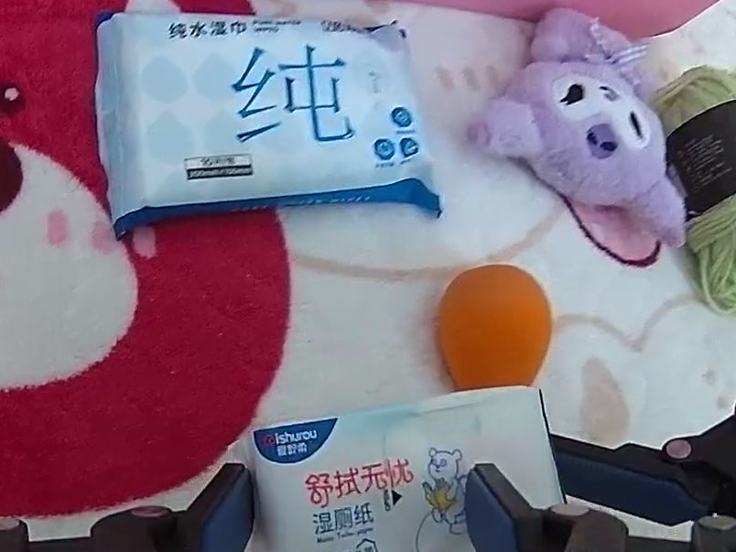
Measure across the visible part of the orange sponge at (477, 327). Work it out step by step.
Physical size ≈ 4.2 cm
Opposite edges: (434, 330), (553, 322)
Apparent size = √((553 − 434)² + (330 − 322)²) = 119 px
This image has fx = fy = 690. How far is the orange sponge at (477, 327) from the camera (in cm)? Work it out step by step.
Depth = focal length × physical size ÷ apparent size = 690 × 4.2 ÷ 119 = 24.4 cm
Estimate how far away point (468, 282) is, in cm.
23.0
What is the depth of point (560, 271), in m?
0.28
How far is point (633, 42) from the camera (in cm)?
34.7
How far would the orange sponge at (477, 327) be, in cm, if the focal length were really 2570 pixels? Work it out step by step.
Depth = focal length × physical size ÷ apparent size = 2570 × 4.2 ÷ 119 = 90.7 cm
